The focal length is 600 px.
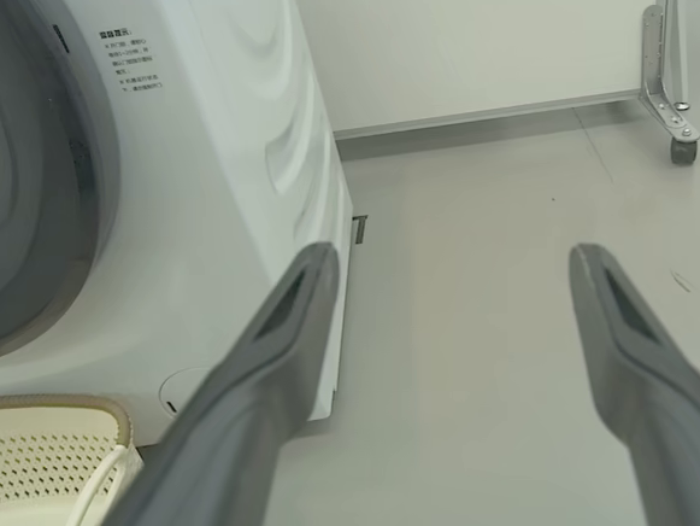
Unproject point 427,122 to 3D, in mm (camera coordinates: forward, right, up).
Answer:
(1033, 137, 248)

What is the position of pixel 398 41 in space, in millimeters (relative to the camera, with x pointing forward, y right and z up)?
(937, 78, 358)

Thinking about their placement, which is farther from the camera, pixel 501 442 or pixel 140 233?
pixel 501 442

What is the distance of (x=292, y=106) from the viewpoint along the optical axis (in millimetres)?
654

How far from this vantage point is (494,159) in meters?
1.00

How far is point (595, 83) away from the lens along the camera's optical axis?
37.75 inches

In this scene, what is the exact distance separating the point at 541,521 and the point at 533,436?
8.8cm

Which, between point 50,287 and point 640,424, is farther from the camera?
point 50,287

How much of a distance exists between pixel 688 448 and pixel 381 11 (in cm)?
93.7

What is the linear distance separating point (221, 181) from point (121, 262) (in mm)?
117

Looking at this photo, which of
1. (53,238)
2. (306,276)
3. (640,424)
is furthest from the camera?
(53,238)

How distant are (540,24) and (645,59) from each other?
0.20m

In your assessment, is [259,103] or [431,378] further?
[431,378]

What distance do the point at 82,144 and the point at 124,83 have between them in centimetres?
4.8

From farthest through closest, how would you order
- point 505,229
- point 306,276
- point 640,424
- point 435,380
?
point 505,229, point 435,380, point 306,276, point 640,424

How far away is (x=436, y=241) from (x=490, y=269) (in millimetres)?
101

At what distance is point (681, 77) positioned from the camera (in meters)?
0.93

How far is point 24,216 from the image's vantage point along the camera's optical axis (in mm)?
450

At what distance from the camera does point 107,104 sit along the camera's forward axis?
414 millimetres

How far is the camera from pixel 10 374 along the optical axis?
1.948ft

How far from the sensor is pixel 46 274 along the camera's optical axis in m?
0.46

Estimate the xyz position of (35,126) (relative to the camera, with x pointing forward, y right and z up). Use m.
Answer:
(0.398, -0.198, 0.088)

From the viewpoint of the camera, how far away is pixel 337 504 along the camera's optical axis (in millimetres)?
583
